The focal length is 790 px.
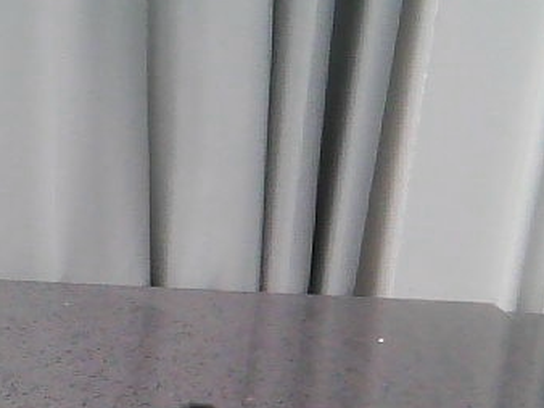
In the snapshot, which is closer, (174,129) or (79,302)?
(79,302)

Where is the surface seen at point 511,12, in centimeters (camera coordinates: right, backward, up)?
(22.1, -78.5, 17.8)

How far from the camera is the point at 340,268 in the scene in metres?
0.814

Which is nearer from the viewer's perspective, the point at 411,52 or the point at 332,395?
the point at 332,395

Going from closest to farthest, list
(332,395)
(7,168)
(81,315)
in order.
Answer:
(332,395) < (81,315) < (7,168)

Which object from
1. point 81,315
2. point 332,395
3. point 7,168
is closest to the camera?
point 332,395

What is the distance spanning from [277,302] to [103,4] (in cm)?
32.1

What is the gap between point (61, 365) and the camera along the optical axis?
0.563 meters

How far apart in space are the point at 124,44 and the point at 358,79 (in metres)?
0.225

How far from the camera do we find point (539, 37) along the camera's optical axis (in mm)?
795

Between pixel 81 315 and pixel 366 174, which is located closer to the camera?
pixel 81 315

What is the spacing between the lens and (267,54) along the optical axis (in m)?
0.742

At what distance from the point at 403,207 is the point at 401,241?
35mm

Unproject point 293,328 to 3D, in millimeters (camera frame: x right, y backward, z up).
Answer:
(19, -699, -110)

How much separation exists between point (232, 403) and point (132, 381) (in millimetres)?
75

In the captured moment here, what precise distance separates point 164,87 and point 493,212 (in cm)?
35.0

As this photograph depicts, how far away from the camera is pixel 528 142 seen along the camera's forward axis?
809 millimetres

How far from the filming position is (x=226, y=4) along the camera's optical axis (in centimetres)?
73.1

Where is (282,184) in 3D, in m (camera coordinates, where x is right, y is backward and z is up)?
(0.010, -0.778, 0.019)

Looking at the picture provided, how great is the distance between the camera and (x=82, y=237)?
2.466 ft

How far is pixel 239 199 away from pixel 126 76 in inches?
6.25

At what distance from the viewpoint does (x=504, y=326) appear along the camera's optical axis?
769mm

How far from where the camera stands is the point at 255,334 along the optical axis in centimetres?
67.4
